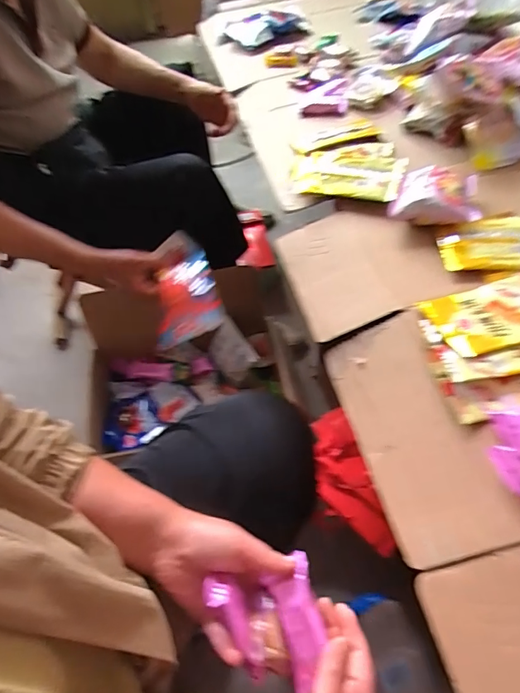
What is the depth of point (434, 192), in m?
0.621
